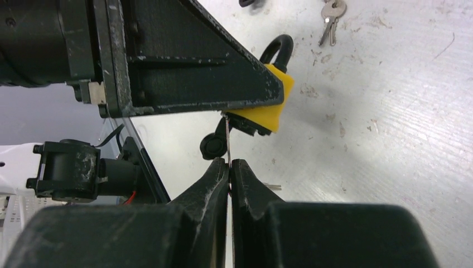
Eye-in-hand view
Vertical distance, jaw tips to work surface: 4 inches
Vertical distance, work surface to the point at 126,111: 6 inches
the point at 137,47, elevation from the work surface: 6 inches
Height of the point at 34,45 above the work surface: 8 inches
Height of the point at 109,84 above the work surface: 7 inches
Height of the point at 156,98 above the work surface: 6 inches
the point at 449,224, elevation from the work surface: 0 inches
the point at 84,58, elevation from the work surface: 7 inches
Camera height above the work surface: 8 inches
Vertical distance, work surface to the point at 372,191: 0 inches
